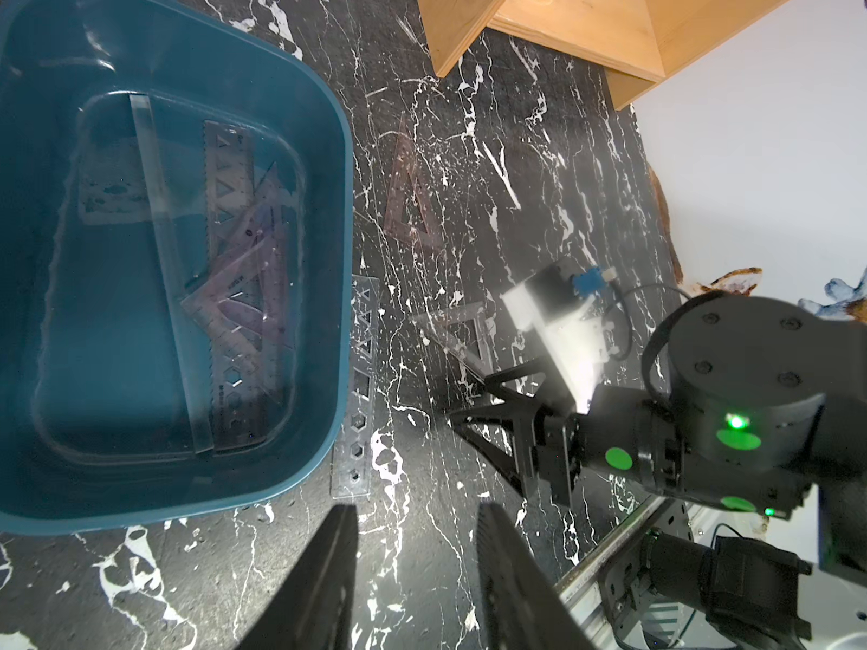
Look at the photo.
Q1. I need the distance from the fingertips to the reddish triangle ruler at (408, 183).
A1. 0.298 metres

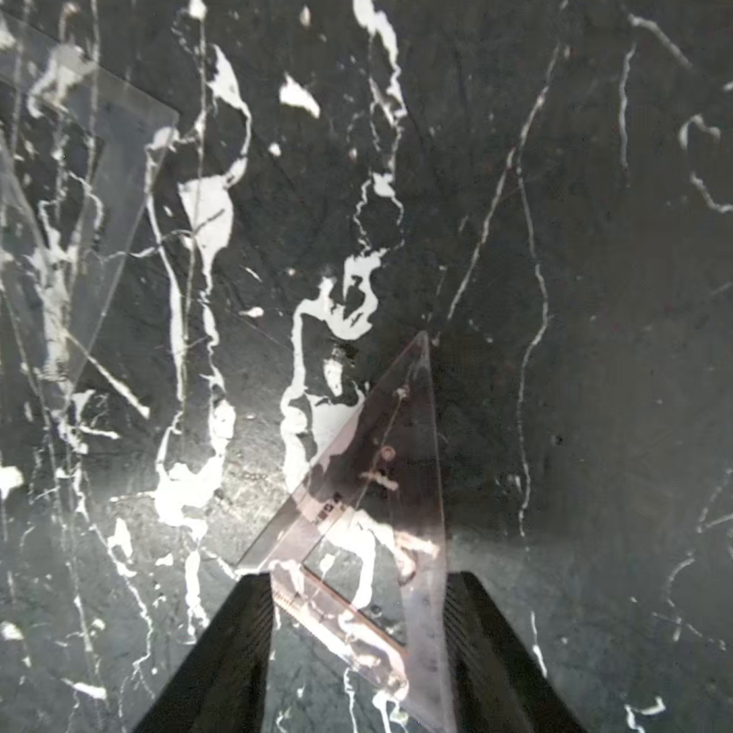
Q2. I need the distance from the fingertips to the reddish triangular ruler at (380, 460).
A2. 0.036 metres

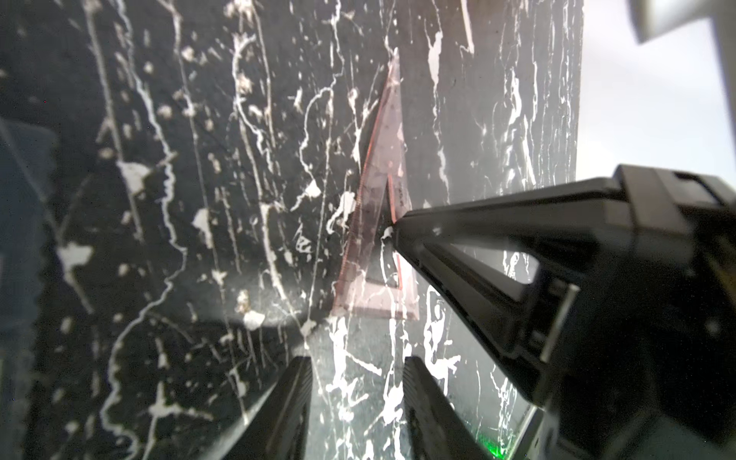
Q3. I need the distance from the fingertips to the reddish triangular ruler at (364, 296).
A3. 0.033 metres

